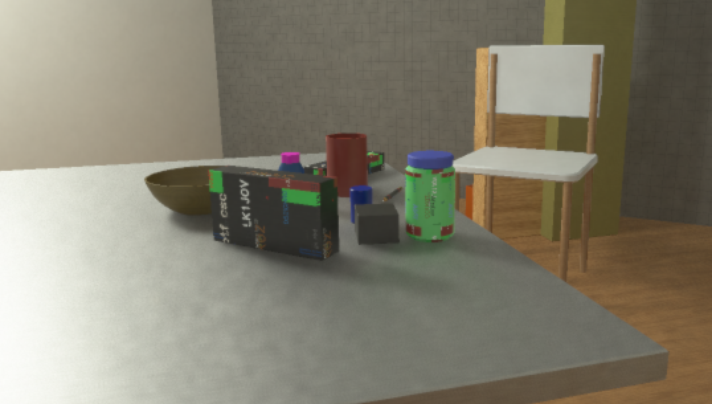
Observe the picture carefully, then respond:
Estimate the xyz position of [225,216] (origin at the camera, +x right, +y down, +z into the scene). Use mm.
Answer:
(-173, 19, 837)

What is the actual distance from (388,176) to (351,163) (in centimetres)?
18.6

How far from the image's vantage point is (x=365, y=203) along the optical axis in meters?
0.910

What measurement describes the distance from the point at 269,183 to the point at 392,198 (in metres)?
0.332

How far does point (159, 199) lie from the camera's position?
0.968 metres

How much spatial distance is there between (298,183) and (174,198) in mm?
275

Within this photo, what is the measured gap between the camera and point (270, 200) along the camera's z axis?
2.590 feet

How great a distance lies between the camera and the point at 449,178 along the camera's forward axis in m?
0.808

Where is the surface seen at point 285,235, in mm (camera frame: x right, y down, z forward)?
(-89, 41, 790)

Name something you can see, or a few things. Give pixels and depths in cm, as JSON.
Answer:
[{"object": "box", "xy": [376, 224], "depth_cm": 82.0}, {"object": "jar", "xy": [430, 196], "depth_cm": 80.6}, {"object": "mug", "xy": [347, 160], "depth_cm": 106.5}]

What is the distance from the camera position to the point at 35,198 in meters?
1.126

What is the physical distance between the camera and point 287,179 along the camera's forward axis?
0.768 metres

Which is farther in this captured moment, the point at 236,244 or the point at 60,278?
the point at 236,244

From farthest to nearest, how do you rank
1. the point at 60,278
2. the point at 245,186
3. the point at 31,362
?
1. the point at 245,186
2. the point at 60,278
3. the point at 31,362

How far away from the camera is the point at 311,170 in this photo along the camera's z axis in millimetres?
1157

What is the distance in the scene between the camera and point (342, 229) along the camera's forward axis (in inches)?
35.19

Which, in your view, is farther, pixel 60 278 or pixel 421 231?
pixel 421 231

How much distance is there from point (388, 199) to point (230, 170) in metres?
0.312
